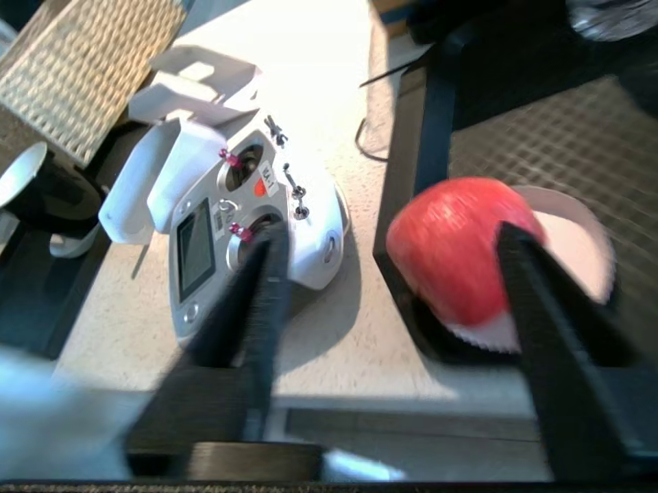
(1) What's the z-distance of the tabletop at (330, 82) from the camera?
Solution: approx. 49.3 cm
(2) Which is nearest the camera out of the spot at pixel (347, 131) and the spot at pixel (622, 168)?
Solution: the spot at pixel (622, 168)
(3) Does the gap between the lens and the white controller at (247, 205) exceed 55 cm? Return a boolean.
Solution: false
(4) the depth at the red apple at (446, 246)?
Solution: approx. 21.0 cm
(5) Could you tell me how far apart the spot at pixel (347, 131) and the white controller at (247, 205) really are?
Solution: approx. 14.6 cm
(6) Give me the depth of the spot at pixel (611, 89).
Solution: approx. 28.7 cm
